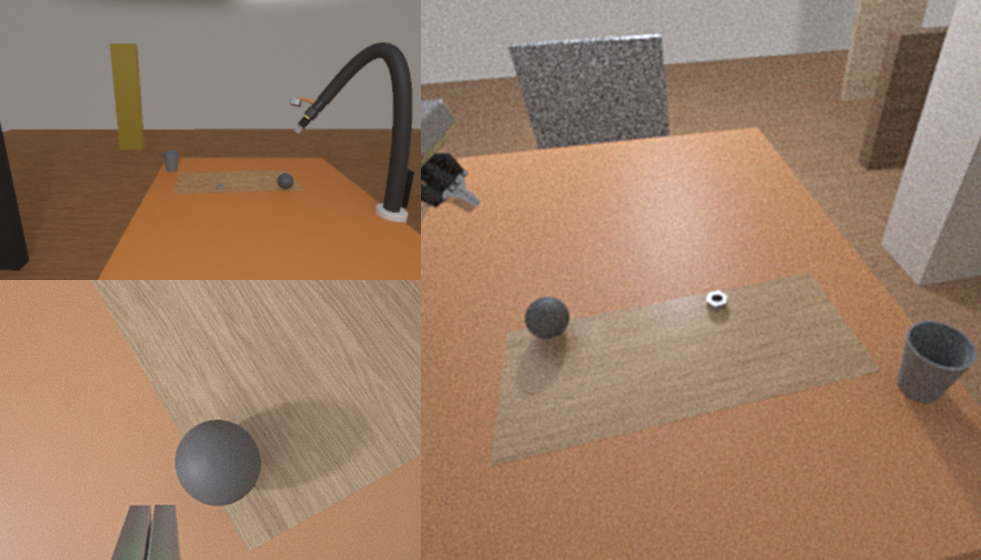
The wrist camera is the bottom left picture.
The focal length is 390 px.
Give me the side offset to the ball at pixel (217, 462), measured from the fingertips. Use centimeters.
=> Right by 2.9 cm
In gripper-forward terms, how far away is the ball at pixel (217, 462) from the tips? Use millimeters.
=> 158 mm
